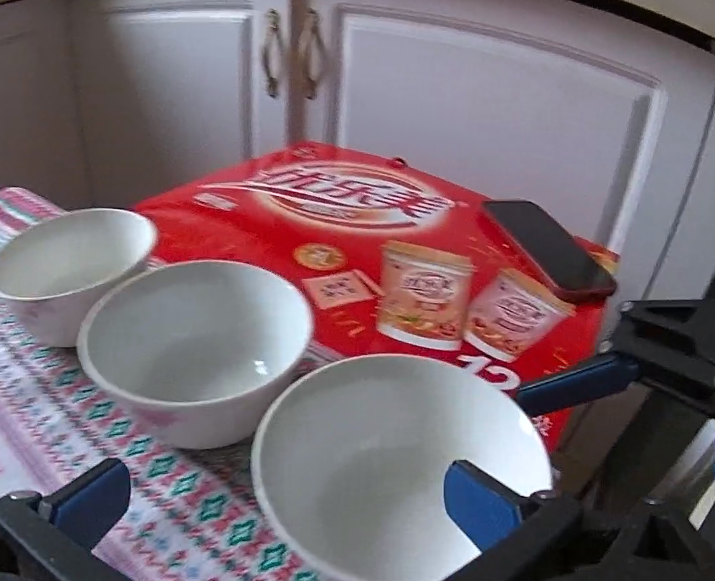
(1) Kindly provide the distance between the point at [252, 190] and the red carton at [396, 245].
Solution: 163 mm
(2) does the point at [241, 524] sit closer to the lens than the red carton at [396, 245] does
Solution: Yes
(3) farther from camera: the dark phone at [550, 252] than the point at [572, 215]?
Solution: No
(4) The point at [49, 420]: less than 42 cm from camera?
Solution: Yes
